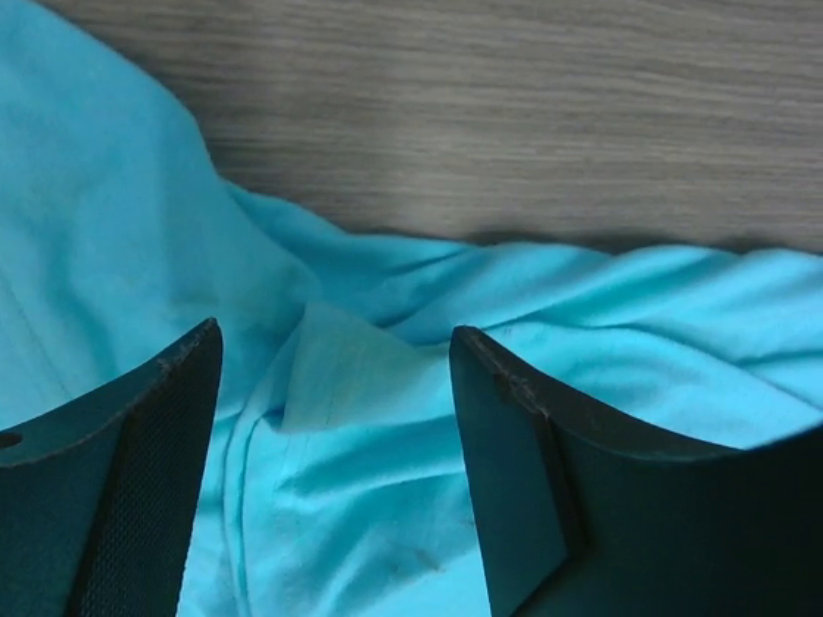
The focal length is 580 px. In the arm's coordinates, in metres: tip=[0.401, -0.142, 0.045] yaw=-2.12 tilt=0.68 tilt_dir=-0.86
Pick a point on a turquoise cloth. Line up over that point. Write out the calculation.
Turquoise cloth: pixel (62, 226)
Spot straight below the gripper: (330, 323)
Gap right in the image ~ -0.068 m
Gap up in the image ~ 0.027 m
Image right, in the arm's axes = (cos(yaw), sin(yaw)) = (cos(-2.12), sin(-2.12)) = (-0.522, -0.853)
Image up, in the arm's axes = (-sin(yaw), cos(yaw)) = (0.853, -0.522)
Move = gap right * image right + gap up * image up = -0.068 * (-0.522, -0.853) + 0.027 * (0.853, -0.522) = (0.059, 0.044) m
New position = tip + move = (0.401, -0.142) + (0.059, 0.044) = (0.460, -0.098) m
Length of the move = sqrt(0.059**2 + 0.044**2) = 0.074 m
Already lined up (within 0.02 m)? 0.074 >= 0.02, so no
